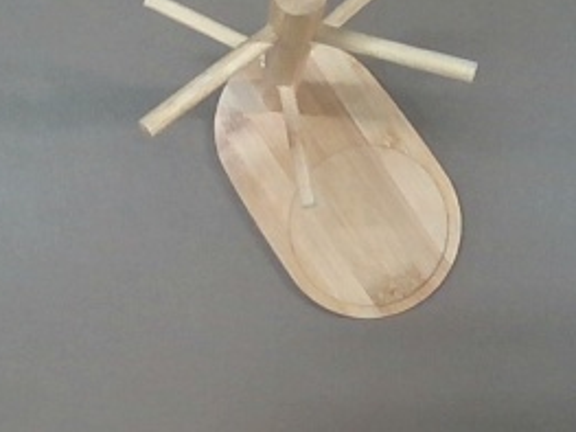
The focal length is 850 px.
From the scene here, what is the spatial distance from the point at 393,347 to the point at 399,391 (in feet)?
0.111

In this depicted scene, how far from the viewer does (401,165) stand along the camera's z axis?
0.634 m

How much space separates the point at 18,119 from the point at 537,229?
0.398 metres

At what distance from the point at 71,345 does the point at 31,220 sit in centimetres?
9.8

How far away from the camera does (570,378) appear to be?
0.647 meters

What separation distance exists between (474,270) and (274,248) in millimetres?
153

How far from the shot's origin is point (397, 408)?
2.101 feet

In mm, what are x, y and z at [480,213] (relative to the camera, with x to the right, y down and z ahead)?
(145, -1, 647)

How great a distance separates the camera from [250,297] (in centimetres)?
63.7

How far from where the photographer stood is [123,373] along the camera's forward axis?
630 mm

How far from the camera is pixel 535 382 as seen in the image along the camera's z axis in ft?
2.119

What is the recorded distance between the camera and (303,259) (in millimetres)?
629

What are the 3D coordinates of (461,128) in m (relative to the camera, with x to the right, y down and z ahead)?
(0.130, -0.065, 0.647)

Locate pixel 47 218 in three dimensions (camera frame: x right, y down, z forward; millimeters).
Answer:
(-179, 2, 630)

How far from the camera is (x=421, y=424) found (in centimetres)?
64.1

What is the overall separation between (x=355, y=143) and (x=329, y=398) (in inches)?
7.54

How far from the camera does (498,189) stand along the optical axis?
64.8cm

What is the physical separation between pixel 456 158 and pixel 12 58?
13.37 inches
